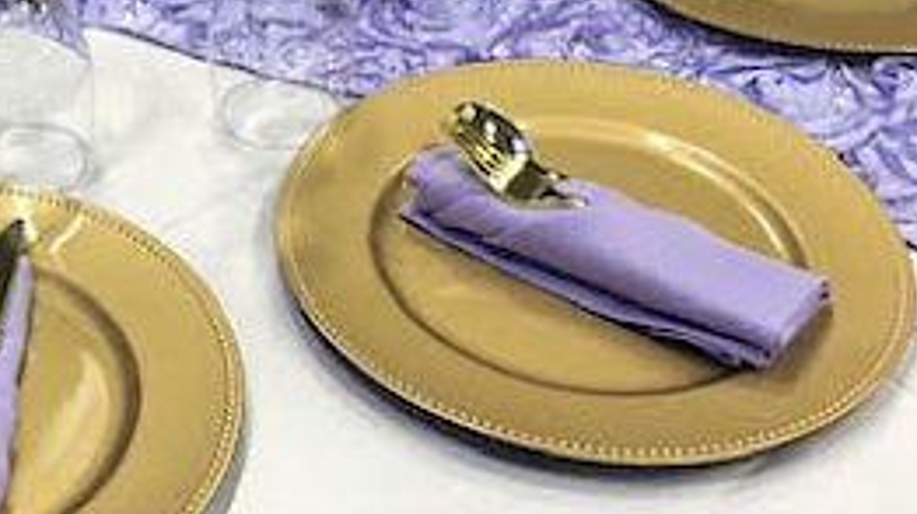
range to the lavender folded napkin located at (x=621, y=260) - 1.59 metres.
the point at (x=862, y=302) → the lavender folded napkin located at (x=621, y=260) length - 0.12 metres.
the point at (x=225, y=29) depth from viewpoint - 1.81 metres.
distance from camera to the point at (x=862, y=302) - 1.59 metres.
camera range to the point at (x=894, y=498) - 1.51 metres.
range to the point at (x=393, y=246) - 1.65 metres.
